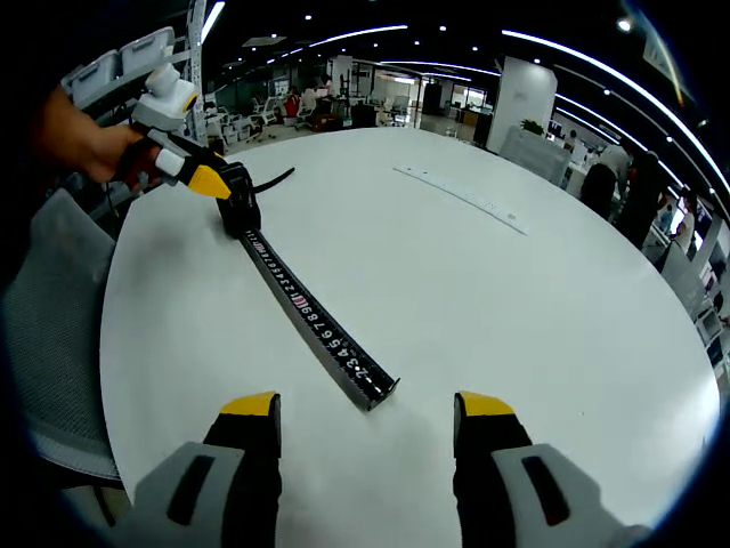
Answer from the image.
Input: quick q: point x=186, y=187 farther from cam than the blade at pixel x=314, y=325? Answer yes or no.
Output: Yes
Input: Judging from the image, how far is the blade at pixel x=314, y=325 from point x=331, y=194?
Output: ~253 millimetres
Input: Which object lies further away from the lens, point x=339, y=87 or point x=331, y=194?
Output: Point x=339, y=87
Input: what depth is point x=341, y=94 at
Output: ~4262 millimetres
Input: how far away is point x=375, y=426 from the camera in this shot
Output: ~138 millimetres
